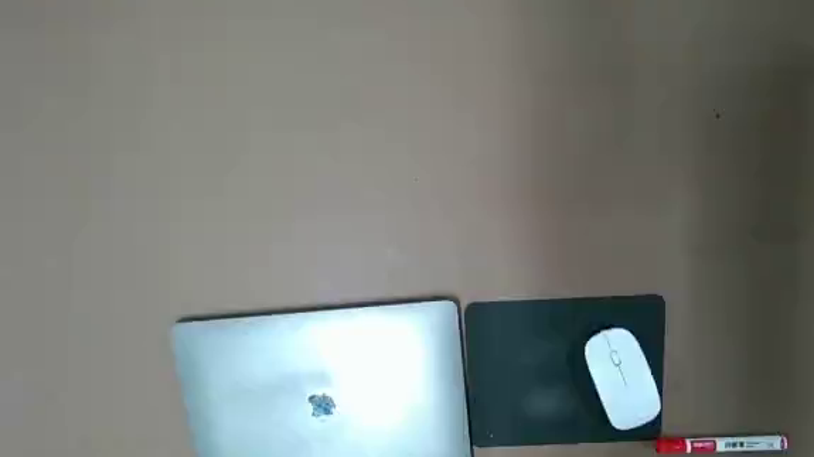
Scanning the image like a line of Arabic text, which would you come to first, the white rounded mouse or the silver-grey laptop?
the white rounded mouse
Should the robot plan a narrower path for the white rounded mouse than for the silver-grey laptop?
yes
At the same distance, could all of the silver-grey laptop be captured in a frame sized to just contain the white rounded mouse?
no
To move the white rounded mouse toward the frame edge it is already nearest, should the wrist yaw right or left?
left
